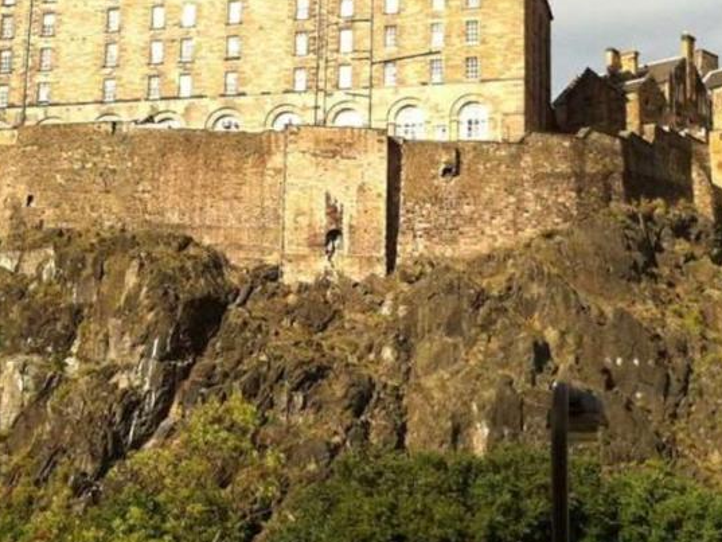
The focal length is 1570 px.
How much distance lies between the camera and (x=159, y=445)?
56.5 meters

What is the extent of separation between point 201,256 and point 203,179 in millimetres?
3446

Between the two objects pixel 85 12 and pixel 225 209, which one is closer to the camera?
pixel 225 209

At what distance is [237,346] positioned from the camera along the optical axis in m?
59.2

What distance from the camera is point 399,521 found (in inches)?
1841

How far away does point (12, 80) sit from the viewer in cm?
7654

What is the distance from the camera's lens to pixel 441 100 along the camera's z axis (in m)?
71.3

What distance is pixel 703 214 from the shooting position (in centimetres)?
6795

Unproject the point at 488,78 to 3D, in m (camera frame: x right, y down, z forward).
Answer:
(5.79, -8.71, 70.82)

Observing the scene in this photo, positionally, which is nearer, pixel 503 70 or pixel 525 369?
pixel 525 369

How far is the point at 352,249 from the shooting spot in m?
62.7

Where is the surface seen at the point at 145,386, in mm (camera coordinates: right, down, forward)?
(-7808, 4170, 57677)

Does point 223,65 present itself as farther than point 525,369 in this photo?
Yes

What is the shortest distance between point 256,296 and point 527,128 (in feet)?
53.8

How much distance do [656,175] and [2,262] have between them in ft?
90.6

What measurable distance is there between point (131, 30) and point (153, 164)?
46.6 feet

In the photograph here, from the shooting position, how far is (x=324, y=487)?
49.7m

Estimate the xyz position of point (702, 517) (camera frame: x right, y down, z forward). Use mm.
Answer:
(10371, 7440, 48367)

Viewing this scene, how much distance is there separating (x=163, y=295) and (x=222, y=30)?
19.5 metres

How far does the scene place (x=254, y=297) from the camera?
6137cm

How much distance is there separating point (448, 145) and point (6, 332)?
1897 centimetres
